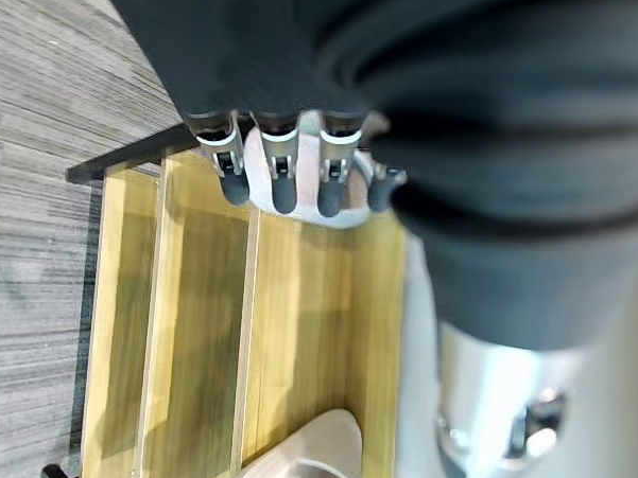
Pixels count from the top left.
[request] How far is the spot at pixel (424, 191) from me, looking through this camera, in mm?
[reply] 73 mm
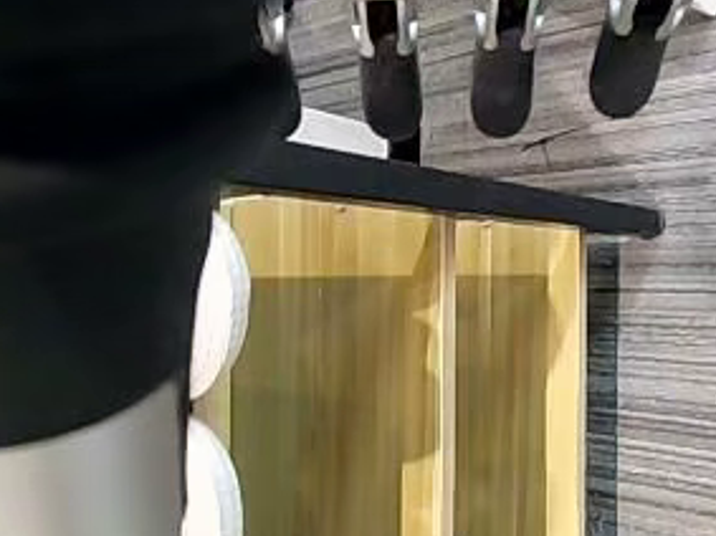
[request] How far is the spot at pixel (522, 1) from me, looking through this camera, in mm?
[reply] 161 mm
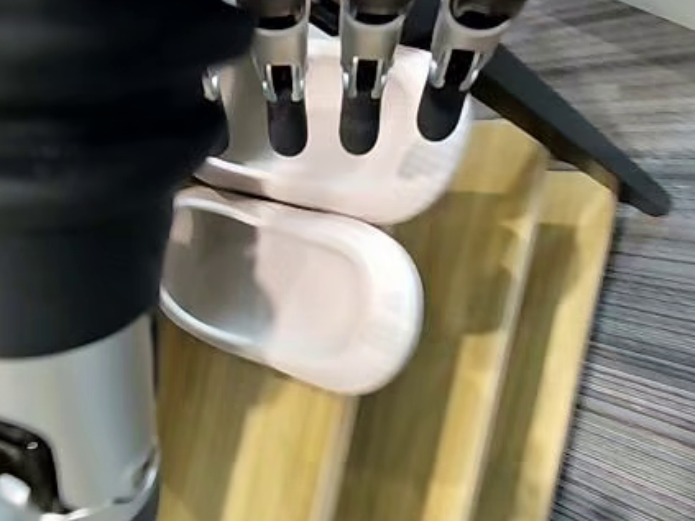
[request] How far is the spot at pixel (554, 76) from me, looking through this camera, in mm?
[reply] 758 mm
